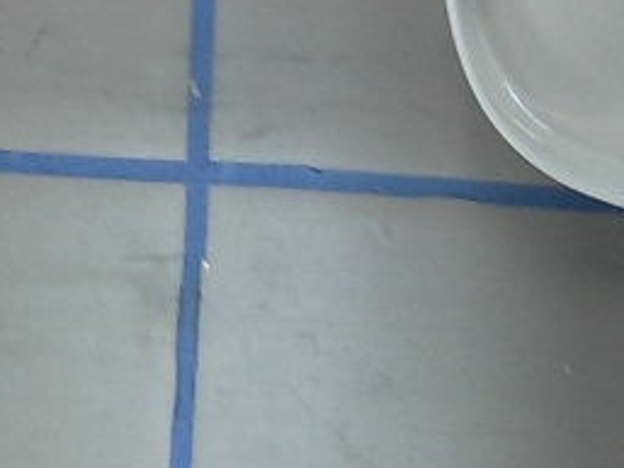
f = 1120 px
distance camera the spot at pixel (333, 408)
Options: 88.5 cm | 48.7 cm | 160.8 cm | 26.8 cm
48.7 cm
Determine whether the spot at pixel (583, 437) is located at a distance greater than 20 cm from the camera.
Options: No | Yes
Yes
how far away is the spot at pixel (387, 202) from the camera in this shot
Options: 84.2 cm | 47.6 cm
47.6 cm
